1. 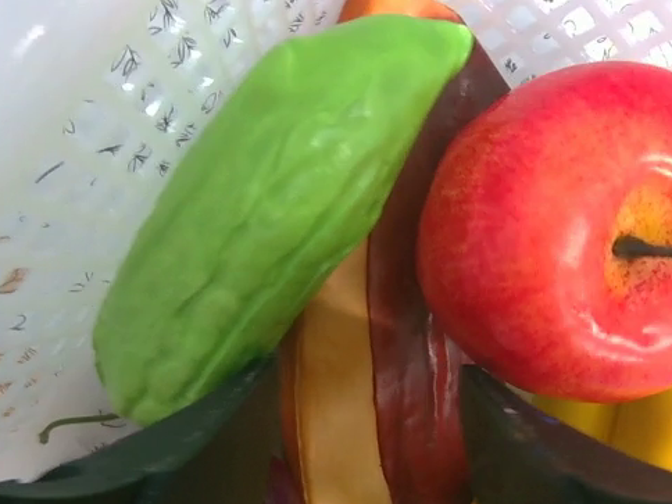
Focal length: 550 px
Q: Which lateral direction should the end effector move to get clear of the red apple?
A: left
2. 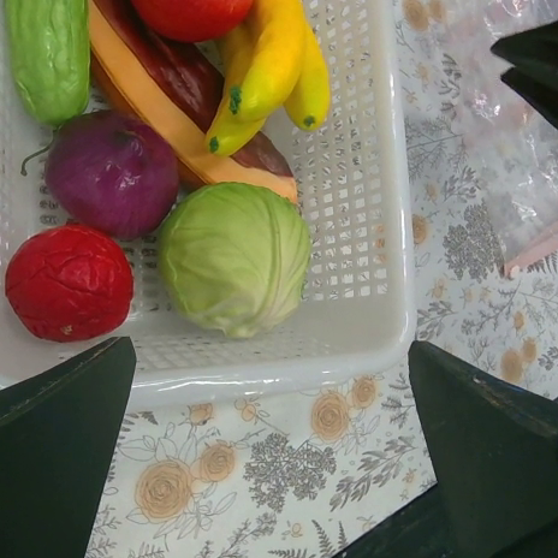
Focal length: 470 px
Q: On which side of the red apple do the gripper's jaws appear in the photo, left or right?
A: right
